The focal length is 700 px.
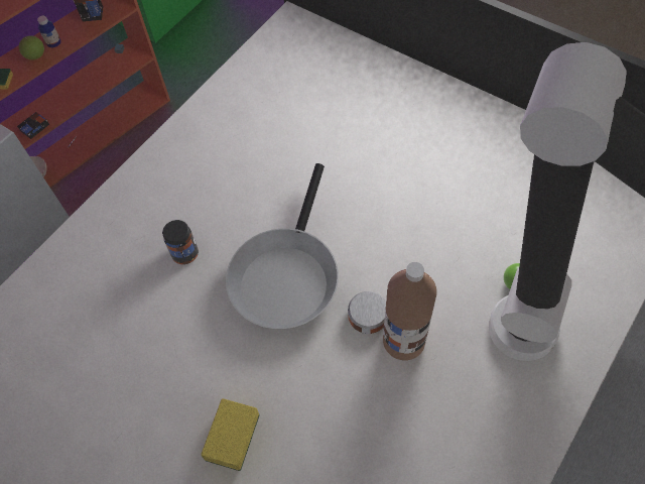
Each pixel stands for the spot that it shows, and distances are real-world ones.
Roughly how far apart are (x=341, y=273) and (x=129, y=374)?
49.0 centimetres

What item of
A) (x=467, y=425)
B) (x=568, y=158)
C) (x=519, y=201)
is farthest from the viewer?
(x=519, y=201)

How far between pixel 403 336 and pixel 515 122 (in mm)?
700

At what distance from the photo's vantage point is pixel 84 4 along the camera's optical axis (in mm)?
2427

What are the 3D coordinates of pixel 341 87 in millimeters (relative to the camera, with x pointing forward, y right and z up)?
(1802, 48, 399)

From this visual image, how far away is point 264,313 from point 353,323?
0.631 feet

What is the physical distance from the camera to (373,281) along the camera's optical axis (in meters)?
1.516

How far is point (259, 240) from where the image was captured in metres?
1.541

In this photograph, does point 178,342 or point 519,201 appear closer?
point 178,342

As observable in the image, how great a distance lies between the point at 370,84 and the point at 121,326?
0.864 metres

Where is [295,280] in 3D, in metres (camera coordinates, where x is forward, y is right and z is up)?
(1.520, -0.058, -0.084)

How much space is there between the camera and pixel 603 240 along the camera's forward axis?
1.544 metres

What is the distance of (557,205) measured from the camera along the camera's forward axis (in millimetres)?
1005

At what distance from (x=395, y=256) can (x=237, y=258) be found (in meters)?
0.348

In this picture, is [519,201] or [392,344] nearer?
[392,344]

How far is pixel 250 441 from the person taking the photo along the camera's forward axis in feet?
4.425

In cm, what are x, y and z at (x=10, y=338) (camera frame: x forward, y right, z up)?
(148.4, -66.2, -20.4)

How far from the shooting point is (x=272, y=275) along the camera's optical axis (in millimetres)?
1529

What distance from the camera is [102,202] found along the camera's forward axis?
1.651 metres

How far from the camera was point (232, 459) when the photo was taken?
1.297 metres

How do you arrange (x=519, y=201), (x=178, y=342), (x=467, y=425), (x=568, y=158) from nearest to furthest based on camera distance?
(x=568, y=158) < (x=467, y=425) < (x=178, y=342) < (x=519, y=201)

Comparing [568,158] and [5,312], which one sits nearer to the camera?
[568,158]

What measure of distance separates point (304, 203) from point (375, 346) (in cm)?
35.7
